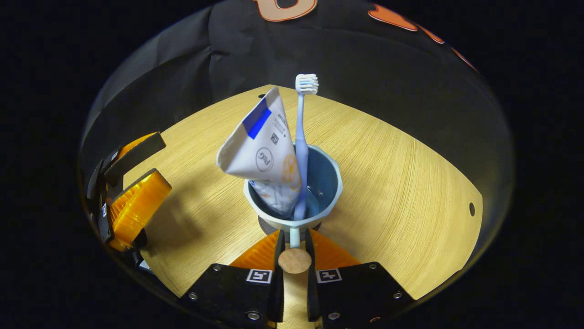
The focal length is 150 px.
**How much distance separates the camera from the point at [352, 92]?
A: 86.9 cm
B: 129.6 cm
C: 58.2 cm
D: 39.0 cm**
D: 39.0 cm

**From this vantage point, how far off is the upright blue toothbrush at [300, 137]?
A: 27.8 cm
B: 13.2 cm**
B: 13.2 cm

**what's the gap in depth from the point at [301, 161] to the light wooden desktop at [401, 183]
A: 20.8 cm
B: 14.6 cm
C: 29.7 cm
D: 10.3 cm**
D: 10.3 cm

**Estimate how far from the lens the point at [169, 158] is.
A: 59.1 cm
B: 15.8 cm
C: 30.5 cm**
C: 30.5 cm

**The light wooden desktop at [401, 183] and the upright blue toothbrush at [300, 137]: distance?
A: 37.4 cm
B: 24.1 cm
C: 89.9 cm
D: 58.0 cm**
B: 24.1 cm

